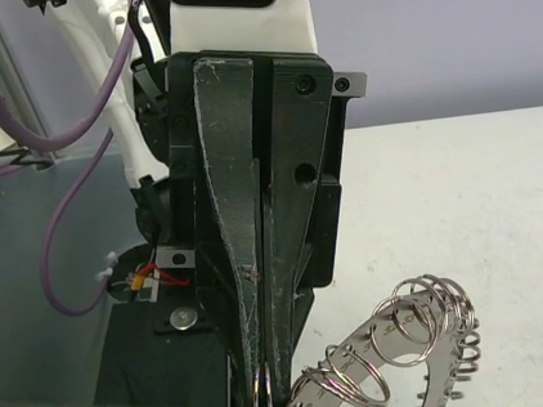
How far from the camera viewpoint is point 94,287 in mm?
599

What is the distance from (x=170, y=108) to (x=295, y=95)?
0.154ft

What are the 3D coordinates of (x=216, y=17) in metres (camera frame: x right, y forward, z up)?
(-0.020, 0.184, 0.068)

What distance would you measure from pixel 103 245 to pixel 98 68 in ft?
0.870

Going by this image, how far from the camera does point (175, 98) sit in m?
0.185

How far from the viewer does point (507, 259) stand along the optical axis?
555 mm

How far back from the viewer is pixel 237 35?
0.184 m

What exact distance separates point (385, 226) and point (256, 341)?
48.9 cm

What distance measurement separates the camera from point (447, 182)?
2.161 feet

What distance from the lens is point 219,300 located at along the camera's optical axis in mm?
192

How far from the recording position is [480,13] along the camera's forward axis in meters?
0.746

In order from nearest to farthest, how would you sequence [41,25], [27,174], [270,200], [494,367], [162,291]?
[270,200]
[494,367]
[162,291]
[41,25]
[27,174]

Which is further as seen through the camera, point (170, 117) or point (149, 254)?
point (149, 254)

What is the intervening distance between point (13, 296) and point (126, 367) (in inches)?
7.77

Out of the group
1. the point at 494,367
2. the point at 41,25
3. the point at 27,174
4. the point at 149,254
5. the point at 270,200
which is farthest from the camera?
the point at 27,174

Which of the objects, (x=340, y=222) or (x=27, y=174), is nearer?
(x=340, y=222)

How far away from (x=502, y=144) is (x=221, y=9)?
2.019 feet

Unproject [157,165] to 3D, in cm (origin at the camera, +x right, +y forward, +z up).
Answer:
(-11.0, 48.6, 3.7)

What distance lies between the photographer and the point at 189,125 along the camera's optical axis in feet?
0.616

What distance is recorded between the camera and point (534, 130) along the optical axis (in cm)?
71.0

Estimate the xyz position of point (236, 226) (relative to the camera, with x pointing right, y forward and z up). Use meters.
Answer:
(-0.011, 0.164, -0.007)

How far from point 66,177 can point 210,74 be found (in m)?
0.666

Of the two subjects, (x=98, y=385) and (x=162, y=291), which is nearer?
(x=98, y=385)
